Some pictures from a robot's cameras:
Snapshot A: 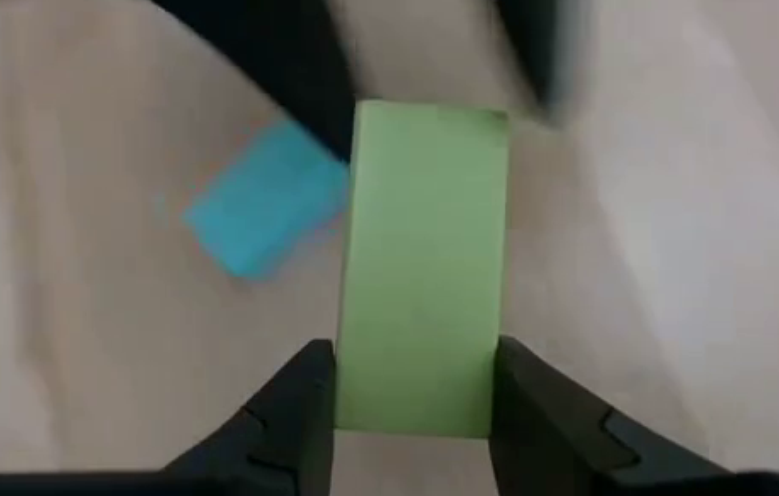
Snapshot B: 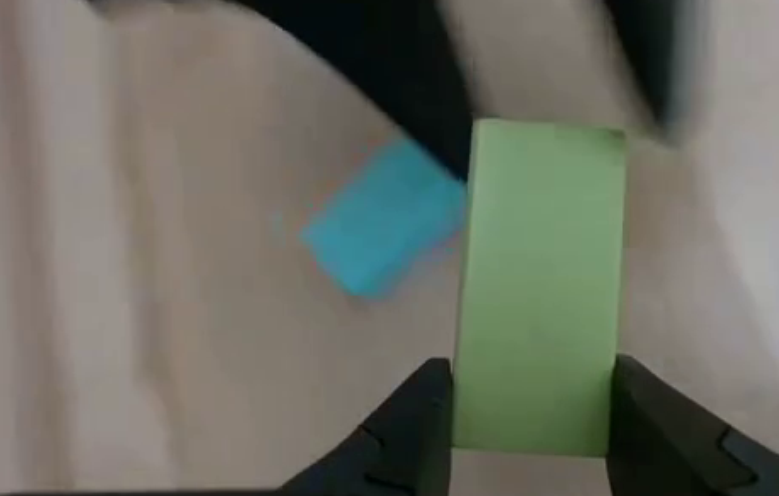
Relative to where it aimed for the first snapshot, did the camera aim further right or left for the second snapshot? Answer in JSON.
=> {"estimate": "left"}
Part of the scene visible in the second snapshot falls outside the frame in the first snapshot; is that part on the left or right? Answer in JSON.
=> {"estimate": "left"}
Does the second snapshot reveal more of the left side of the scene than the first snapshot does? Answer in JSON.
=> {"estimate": "yes"}
